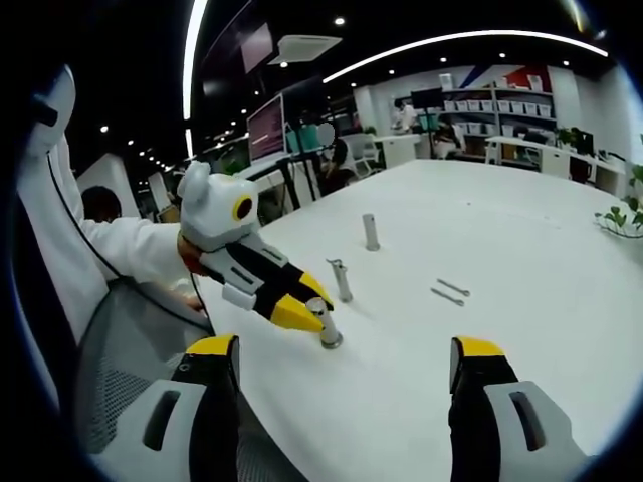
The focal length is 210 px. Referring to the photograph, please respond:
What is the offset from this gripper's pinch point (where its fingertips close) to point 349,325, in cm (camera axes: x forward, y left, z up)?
(12.2, -1.3, -3.5)

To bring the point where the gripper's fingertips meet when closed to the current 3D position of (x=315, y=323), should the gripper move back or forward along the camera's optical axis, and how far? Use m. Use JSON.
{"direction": "forward", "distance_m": 0.058}

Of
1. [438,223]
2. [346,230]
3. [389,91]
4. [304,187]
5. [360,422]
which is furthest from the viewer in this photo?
[389,91]

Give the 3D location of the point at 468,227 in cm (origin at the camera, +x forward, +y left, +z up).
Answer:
(36.9, -26.8, 3.8)

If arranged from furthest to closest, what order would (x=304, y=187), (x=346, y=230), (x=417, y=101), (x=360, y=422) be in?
(x=417, y=101) > (x=304, y=187) > (x=346, y=230) > (x=360, y=422)

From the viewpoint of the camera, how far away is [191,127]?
369.3 centimetres

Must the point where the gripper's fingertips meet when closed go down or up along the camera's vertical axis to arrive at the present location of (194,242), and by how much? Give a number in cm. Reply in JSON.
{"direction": "up", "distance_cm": 6.5}

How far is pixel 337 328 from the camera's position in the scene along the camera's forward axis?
0.814 feet

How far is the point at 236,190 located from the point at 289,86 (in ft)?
6.676

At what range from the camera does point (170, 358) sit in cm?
18.2

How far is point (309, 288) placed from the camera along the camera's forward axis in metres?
0.214

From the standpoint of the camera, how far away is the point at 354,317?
0.257 meters

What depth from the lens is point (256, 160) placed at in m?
0.871

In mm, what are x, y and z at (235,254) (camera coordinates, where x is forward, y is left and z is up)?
(208, 104, -9)

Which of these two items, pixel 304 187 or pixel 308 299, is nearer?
pixel 308 299

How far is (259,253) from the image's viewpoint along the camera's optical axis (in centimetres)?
21.9

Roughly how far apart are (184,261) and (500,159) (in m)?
5.313

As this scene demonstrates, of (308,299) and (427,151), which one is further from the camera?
(427,151)

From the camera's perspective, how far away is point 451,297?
240 millimetres

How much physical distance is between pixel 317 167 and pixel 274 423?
2450mm

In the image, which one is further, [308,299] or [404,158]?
[404,158]

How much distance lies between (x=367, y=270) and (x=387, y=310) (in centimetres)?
9.2

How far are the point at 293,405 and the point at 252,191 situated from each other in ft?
0.708

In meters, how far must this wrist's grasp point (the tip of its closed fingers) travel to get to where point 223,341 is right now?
0.086

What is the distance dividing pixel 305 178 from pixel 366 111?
447.3 centimetres

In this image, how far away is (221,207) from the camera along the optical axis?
0.168 m

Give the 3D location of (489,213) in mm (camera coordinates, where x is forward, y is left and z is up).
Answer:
(395, -356, 76)
